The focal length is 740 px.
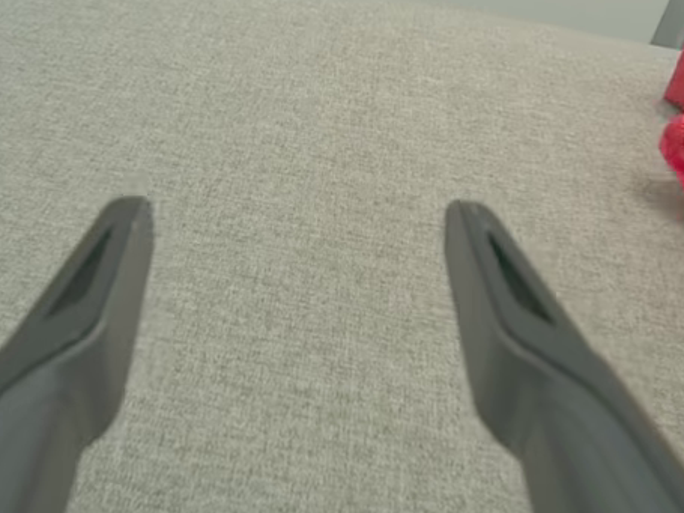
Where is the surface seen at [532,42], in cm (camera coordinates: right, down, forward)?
(10.5, -11.8, 40.7)

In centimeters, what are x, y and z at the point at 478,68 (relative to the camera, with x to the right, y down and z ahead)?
(6.6, -9.2, 36.0)

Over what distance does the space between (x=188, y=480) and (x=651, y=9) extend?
693mm

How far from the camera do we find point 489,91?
342 mm

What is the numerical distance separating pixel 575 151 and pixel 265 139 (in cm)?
13.0

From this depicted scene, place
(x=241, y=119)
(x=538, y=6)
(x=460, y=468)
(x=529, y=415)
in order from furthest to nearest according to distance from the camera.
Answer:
(x=538, y=6), (x=241, y=119), (x=460, y=468), (x=529, y=415)

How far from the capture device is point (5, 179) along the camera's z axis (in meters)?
0.248

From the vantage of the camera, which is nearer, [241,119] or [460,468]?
[460,468]

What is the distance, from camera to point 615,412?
76mm

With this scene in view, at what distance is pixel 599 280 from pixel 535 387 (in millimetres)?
188

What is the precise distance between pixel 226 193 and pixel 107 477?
10.9 centimetres

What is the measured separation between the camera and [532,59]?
1.254 feet

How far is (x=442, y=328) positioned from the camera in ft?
0.760

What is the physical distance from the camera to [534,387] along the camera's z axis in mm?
81

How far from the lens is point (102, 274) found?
0.280ft

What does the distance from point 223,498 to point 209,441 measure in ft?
0.051

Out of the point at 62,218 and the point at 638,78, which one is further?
the point at 638,78

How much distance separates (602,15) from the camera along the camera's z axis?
72.3cm

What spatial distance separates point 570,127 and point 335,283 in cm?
15.3

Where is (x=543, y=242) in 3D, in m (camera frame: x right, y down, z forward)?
(0.070, -0.005, 0.266)

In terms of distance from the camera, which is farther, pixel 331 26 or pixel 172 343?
pixel 331 26

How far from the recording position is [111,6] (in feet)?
1.168

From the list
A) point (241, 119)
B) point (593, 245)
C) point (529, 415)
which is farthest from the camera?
point (241, 119)
